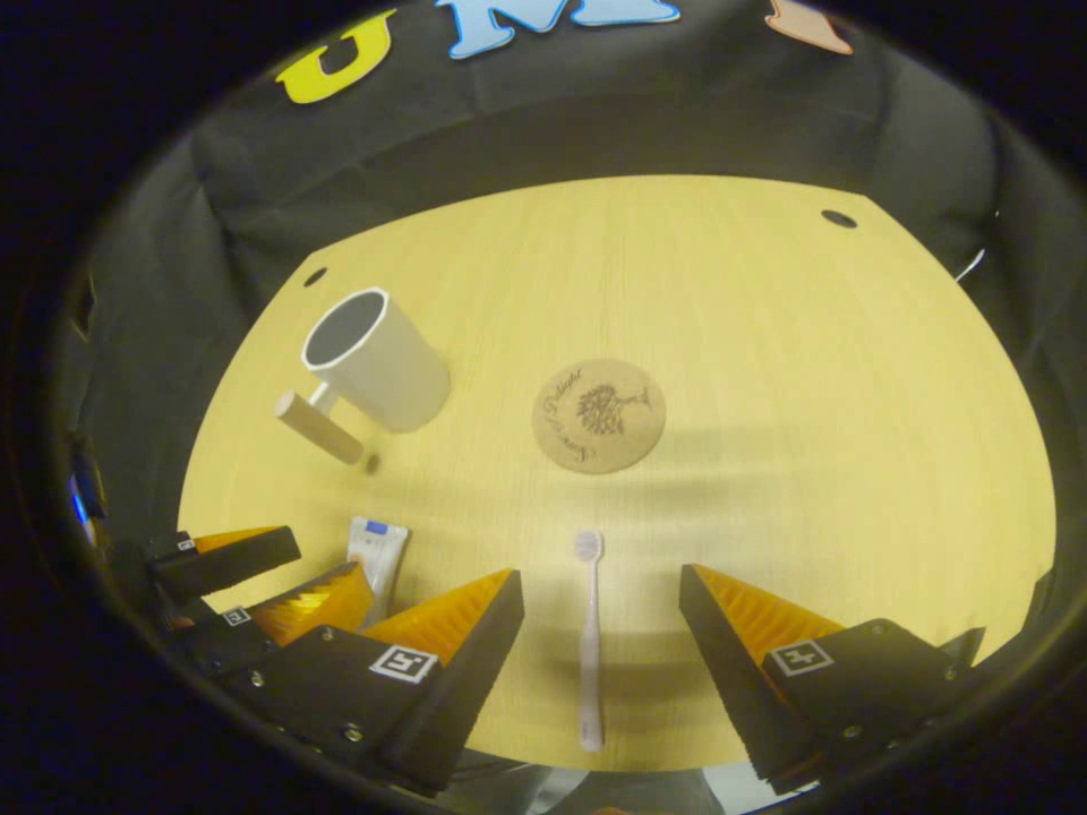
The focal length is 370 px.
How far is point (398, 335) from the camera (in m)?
0.21
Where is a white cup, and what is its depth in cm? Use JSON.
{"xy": [367, 352], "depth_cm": 19.2}
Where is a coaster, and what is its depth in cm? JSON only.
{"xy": [598, 417], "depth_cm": 25.4}
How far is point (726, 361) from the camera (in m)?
0.27
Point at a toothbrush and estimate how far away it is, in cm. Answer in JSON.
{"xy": [588, 539], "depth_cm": 22.1}
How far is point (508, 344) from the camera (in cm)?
30.8
